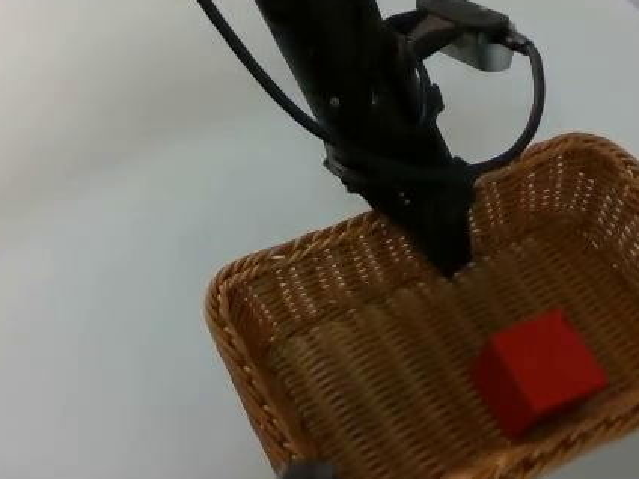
<question>To spot the red cube near <535, 371> near the beginning of an edge-to-edge sweep of the photo, should the sweep begin at the right or left edge?</question>
<answer>right</answer>
<question>Which side of the red cube near <535, 371> do I nudge, left or right, so it ends up closer to the middle of the image?</question>
<answer>right</answer>
